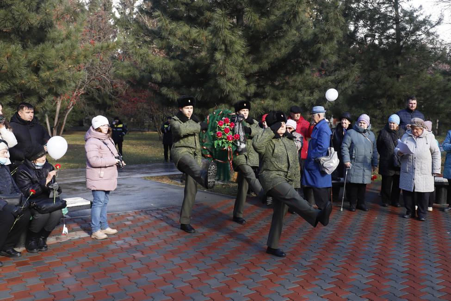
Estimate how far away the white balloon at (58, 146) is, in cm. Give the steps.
Opposite edges: (57, 135), (56, 160)
True size ≈ 35.4 cm
Size in the image = √((57 − 56)² + (160 − 135)²) = 25 px
Focal length ≈ 460 px
Distance = focal length × true size / size in the image = 460 × 35.4 / 25 = 651.4 cm
